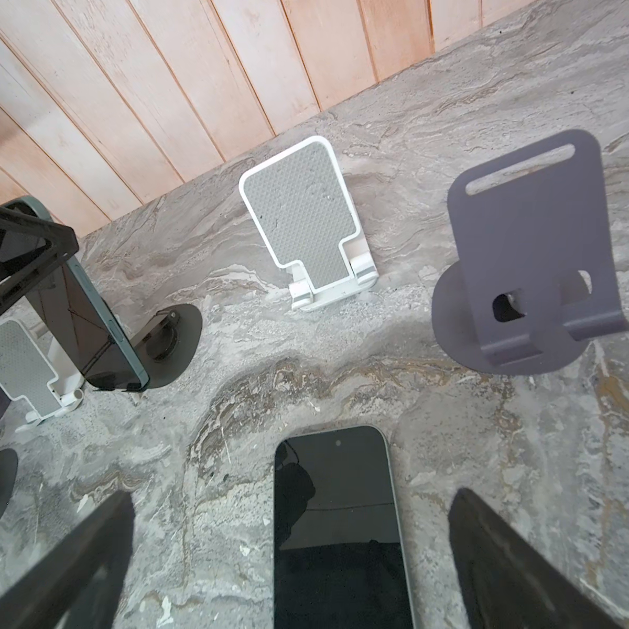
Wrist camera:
> Which half of a mirrored copy of this photo contains the teal-edged phone, left or right?
right
> Starting at the middle of the photo, does the path to the teal-edged phone head towards or away from the right border?
away from
